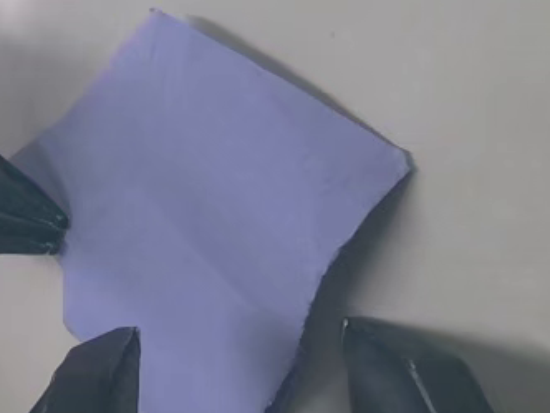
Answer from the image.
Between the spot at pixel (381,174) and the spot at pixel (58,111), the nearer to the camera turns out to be the spot at pixel (381,174).
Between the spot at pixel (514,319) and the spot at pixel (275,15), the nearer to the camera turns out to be the spot at pixel (514,319).
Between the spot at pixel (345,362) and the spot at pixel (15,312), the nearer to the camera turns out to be the spot at pixel (345,362).
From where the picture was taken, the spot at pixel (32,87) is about 208 millimetres away.
